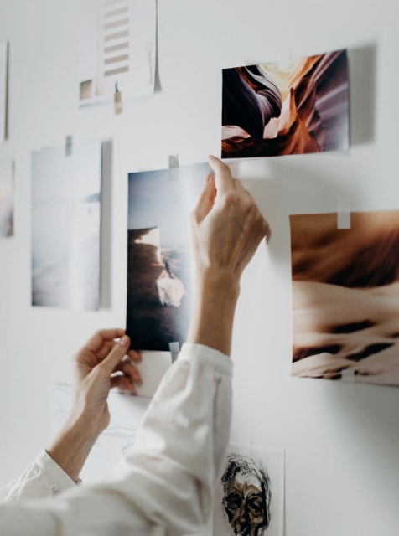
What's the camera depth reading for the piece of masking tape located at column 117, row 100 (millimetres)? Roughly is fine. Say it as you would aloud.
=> one thousand forty-eight millimetres
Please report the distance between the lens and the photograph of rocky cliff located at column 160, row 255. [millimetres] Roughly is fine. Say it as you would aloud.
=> one thousand thirteen millimetres
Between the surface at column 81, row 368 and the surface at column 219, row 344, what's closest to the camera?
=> the surface at column 219, row 344
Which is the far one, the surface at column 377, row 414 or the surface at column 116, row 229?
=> the surface at column 116, row 229
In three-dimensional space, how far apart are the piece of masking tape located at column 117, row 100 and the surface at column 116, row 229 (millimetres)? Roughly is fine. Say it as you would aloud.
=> one hundred fifty-three millimetres
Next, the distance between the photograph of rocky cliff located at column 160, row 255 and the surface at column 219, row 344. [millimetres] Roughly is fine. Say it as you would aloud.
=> one hundred eighty-nine millimetres
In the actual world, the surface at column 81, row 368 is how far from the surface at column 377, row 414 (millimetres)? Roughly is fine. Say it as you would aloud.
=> three hundred fifty-two millimetres
